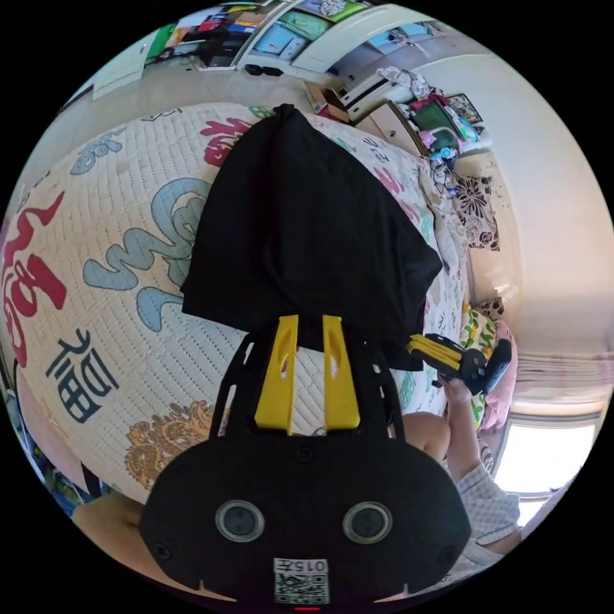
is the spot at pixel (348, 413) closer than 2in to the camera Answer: No.
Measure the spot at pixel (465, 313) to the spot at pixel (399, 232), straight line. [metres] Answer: Roughly 1.098m.
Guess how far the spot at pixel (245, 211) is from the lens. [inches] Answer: Roughly 7.0in.
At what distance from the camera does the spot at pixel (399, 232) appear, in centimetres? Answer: Roughly 35.8cm.
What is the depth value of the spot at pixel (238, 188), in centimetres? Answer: Roughly 17.2cm.
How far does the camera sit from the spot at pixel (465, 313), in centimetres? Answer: Roughly 96.4cm.
